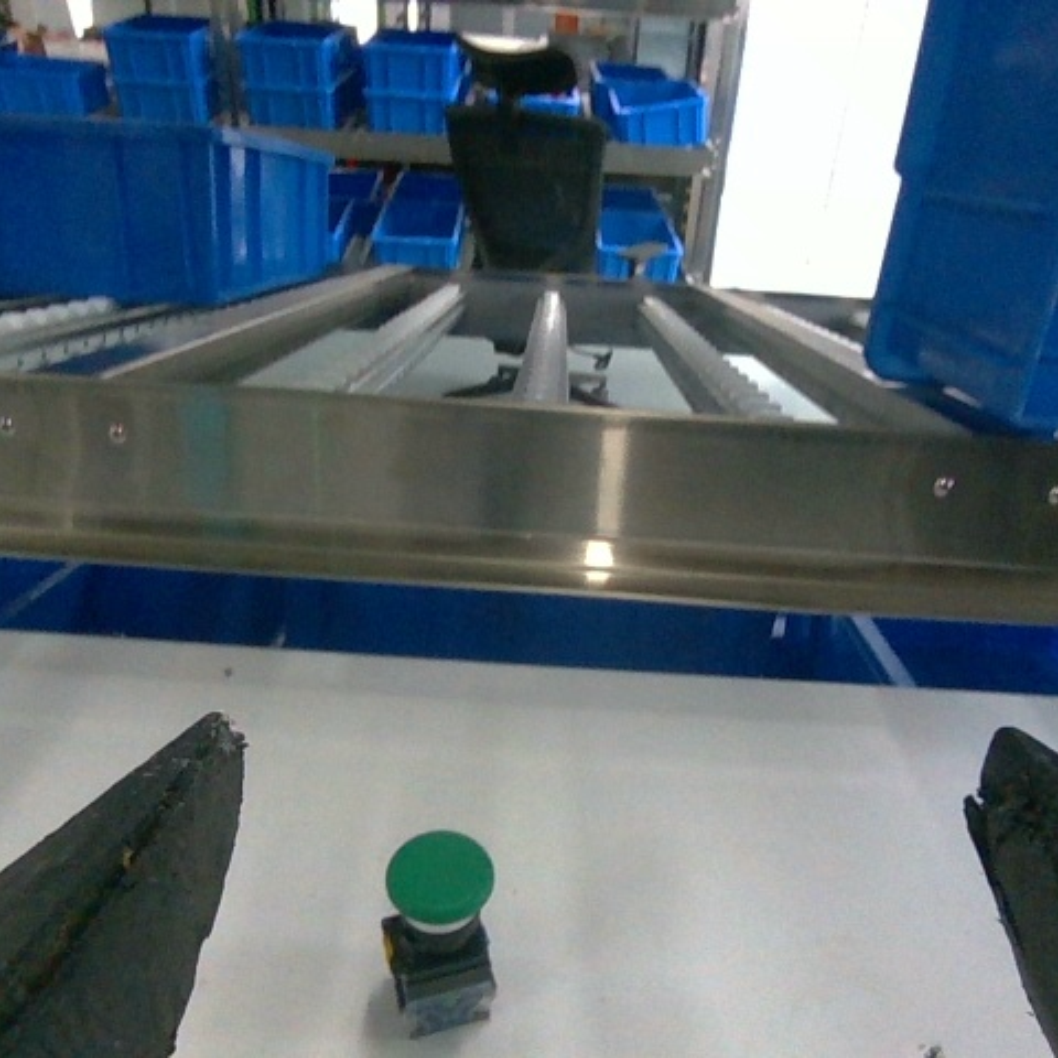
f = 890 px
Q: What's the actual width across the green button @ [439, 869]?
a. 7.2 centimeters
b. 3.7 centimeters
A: b
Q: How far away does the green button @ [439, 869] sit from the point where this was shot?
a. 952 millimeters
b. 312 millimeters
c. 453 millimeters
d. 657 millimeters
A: b
